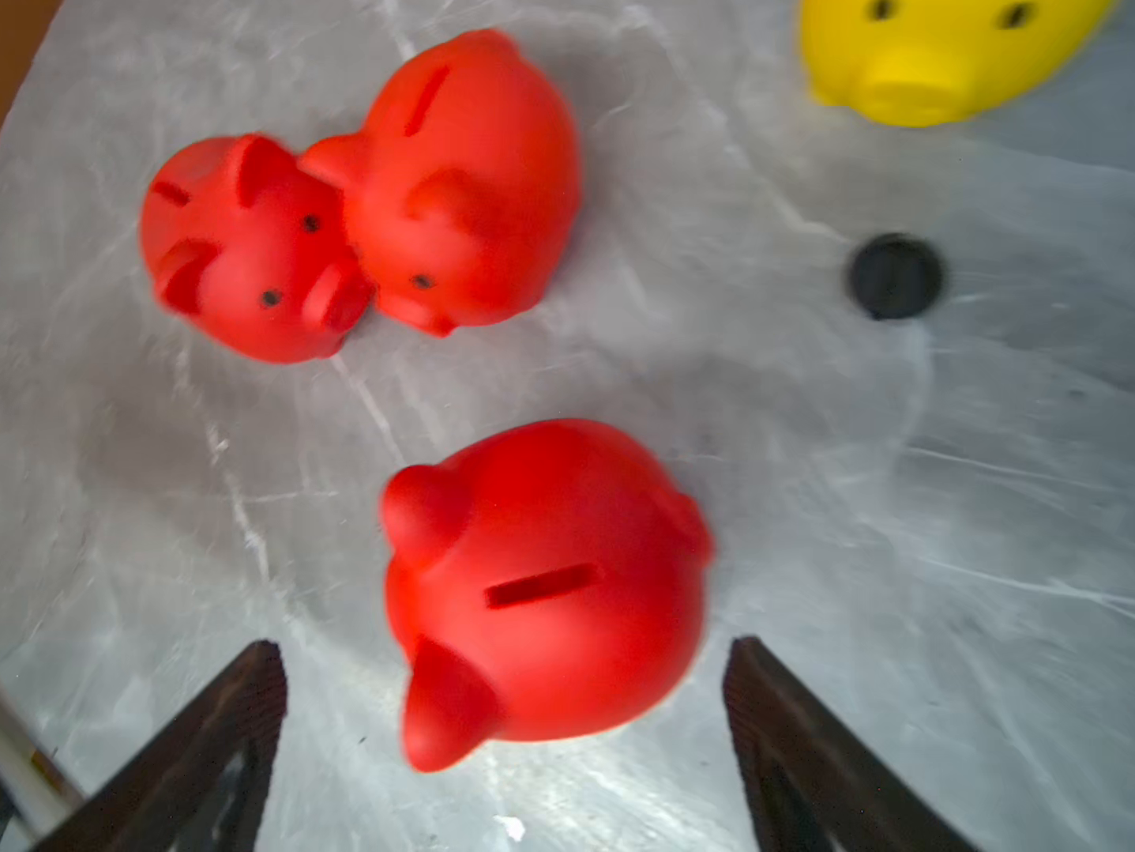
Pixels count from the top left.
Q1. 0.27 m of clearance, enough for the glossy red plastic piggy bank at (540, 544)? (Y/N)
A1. Y

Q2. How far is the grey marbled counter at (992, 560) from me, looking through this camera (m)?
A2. 0.201 m.

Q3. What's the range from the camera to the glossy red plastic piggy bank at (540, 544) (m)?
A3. That's 0.157 m.

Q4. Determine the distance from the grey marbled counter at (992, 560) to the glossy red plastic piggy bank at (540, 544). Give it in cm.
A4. Roughly 18.0 cm in a straight line.

